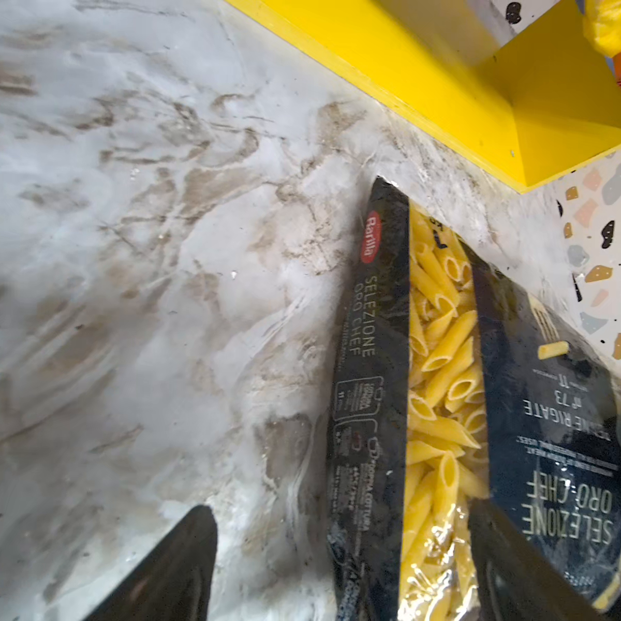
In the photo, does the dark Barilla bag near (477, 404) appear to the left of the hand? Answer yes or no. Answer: No.
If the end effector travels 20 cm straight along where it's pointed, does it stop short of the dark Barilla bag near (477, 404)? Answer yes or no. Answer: No.
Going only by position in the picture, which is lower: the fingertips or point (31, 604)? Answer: Point (31, 604).
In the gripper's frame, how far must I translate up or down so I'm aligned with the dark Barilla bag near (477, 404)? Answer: 2.2 cm down.
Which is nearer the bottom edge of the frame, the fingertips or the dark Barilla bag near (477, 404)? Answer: The fingertips.
